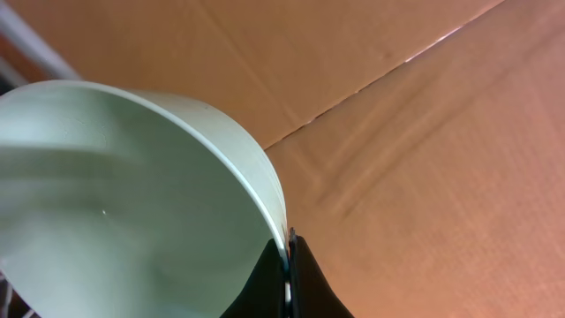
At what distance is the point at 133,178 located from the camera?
141 millimetres

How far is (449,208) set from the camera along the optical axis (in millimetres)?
272

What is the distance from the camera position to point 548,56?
0.195m

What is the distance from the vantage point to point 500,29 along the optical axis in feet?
0.634

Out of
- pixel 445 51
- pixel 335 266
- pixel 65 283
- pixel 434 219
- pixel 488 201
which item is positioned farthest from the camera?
pixel 335 266

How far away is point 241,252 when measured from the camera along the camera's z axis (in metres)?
0.143

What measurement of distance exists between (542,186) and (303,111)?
213mm

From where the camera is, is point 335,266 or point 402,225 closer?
point 402,225

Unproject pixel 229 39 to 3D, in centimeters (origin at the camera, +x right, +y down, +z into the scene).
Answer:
(-4.1, -9.8, 23.7)

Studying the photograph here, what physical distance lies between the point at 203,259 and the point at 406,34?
8.00 inches

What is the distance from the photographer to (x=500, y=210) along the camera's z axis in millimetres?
260

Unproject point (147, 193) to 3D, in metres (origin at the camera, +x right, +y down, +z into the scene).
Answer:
(-0.067, 0.018, 0.145)

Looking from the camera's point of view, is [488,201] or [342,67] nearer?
[342,67]

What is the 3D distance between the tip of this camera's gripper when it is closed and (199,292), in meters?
0.073

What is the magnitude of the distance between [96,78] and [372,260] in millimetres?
347

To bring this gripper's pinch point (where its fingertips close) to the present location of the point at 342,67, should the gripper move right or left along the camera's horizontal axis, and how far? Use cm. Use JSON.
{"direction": "right", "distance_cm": 5.0}

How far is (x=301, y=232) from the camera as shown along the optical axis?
1.078 ft

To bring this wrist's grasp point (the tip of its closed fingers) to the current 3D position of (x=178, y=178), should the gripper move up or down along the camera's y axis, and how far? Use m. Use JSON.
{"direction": "up", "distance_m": 0.024}

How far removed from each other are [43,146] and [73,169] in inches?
0.67

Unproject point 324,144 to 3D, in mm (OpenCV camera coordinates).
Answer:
(42, -12, 269)

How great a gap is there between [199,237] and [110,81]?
0.208 m

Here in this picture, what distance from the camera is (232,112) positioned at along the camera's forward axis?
0.887 feet

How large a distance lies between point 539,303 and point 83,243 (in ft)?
1.373

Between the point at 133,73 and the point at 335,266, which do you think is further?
the point at 335,266

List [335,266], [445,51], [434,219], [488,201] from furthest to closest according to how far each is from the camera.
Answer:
[335,266]
[434,219]
[488,201]
[445,51]

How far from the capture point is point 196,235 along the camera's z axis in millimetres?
149

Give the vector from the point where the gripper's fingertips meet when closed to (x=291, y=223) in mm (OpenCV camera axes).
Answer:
(14, 40, 229)
